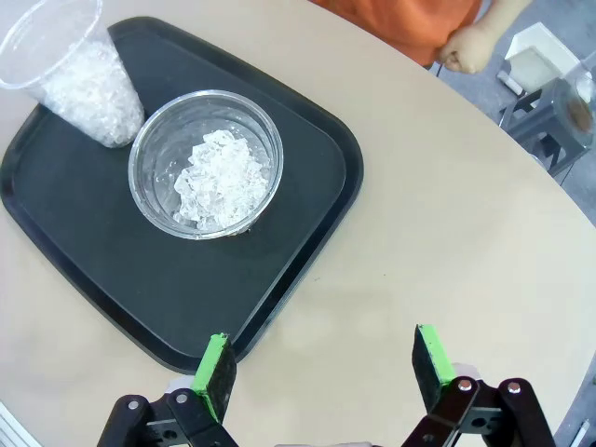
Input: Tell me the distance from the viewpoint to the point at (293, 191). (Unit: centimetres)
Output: 29.2 centimetres
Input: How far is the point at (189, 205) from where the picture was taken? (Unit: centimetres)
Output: 25.9 centimetres
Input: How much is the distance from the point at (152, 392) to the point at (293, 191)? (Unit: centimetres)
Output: 22.5 centimetres
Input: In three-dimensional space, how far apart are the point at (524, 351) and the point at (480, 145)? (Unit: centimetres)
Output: 21.0 centimetres
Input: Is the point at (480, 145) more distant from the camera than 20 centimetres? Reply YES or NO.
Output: YES
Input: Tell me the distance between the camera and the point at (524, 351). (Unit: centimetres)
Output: 26.4 centimetres
